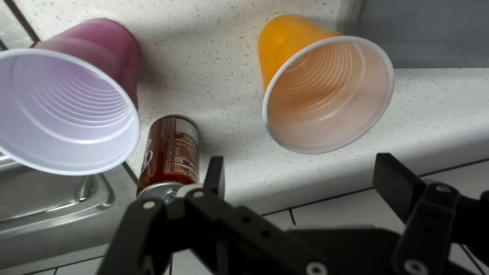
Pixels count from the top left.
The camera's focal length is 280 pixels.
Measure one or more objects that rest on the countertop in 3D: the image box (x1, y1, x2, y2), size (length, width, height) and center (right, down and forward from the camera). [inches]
1. orange plastic cup: [258, 15, 394, 154]; [3.7, 3.4, 4.8]; [1.9, -2.3, 9.3] in

